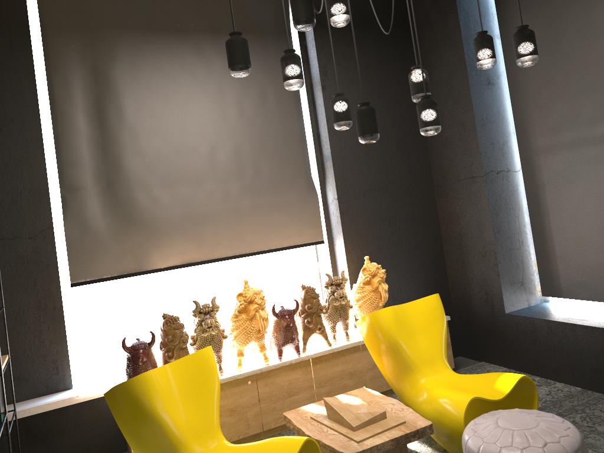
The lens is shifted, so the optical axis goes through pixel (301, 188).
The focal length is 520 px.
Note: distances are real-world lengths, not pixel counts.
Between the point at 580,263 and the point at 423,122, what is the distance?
2299 mm

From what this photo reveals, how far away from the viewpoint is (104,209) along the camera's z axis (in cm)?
410

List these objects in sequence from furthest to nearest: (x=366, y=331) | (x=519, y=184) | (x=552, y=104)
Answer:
1. (x=519, y=184)
2. (x=552, y=104)
3. (x=366, y=331)

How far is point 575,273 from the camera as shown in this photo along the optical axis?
172 inches

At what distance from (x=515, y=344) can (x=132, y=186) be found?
347 cm

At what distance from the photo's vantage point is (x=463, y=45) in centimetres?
464

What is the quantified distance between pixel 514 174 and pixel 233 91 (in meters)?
2.65

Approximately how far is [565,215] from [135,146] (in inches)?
142

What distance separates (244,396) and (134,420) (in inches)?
46.7

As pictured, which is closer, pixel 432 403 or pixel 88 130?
pixel 432 403

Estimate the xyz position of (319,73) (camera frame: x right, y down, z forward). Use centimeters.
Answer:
(16, -106, 478)

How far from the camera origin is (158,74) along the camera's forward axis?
437 cm

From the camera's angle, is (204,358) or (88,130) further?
(88,130)

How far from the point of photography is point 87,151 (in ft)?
13.4

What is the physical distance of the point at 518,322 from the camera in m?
4.41

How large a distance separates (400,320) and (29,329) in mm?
2672

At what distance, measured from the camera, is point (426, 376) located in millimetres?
3488

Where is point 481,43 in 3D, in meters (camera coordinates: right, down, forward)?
(1.13, -0.91, 3.28)

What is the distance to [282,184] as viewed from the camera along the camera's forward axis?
4.75 meters

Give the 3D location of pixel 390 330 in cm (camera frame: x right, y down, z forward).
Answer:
(59, 96, 352)

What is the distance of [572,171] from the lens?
14.0ft

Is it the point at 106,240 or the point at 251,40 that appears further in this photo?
the point at 251,40

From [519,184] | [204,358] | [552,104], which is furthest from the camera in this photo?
[519,184]
